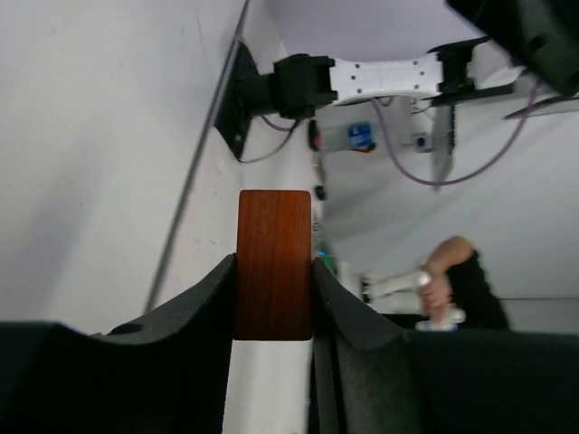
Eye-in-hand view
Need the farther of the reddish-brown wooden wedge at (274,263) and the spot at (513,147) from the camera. spot at (513,147)
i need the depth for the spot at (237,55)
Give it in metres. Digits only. 0.559
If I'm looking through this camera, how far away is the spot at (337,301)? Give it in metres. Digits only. 0.094
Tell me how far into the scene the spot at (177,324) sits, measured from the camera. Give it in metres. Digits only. 0.077
